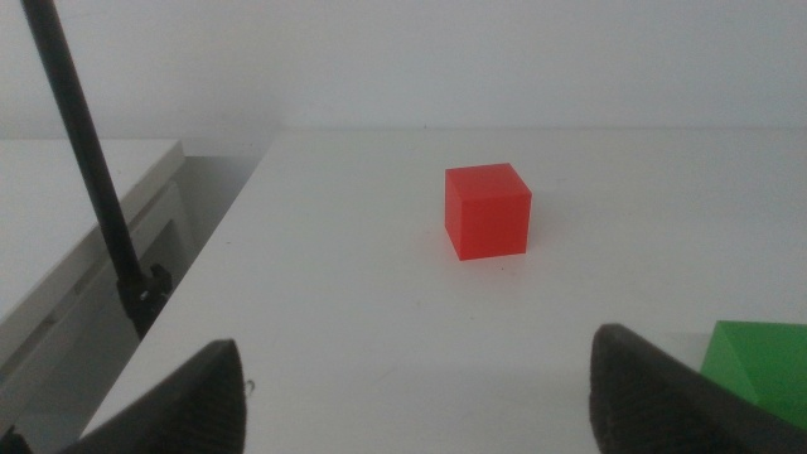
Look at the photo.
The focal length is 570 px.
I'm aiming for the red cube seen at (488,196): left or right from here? right
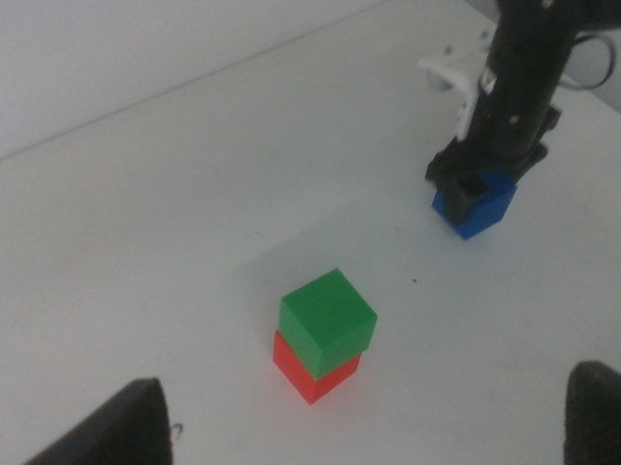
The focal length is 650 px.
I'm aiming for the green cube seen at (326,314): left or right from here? left
